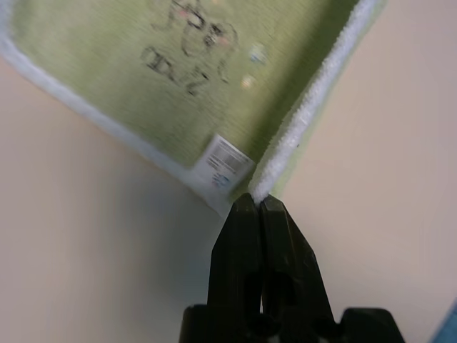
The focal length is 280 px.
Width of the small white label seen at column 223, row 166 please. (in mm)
Around 25 millimetres across.

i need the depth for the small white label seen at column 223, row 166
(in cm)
16.0 centimetres.

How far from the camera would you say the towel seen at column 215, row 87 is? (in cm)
Roughly 15.8 centimetres from the viewpoint.

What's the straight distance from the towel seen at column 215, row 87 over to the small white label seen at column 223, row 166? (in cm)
Close to 4.4 centimetres.

